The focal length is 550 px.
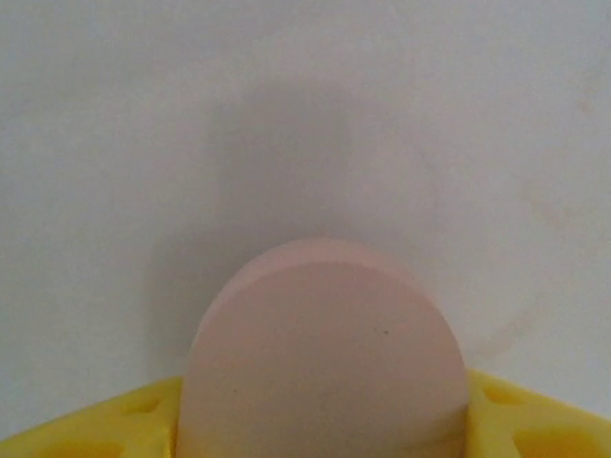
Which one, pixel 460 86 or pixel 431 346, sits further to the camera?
pixel 460 86

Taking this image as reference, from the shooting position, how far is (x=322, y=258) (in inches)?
3.03

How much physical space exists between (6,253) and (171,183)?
0.119ft

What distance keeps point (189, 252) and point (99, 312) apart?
23 millimetres

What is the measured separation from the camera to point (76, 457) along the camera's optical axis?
0.069 metres

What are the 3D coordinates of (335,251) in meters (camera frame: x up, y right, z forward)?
(-0.003, 0.005, 0.082)

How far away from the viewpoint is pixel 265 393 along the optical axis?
0.074m

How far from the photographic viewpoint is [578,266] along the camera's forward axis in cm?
11.8

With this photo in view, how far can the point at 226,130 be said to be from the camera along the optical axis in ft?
0.356

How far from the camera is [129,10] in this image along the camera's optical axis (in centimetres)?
10.3

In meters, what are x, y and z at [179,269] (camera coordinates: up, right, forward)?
(-0.008, -0.026, 0.113)

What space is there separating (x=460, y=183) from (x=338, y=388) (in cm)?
5.7

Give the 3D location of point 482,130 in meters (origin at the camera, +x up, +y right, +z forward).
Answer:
(0.020, 0.037, 0.111)

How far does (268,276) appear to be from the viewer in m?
0.074

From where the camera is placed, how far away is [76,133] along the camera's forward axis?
10.7 centimetres

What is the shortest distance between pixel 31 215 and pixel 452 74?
9.0 cm

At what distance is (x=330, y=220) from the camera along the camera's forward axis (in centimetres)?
11.3

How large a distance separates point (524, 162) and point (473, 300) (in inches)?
1.24

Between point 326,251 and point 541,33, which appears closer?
point 326,251

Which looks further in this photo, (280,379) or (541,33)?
(541,33)

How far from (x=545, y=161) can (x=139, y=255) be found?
87 mm
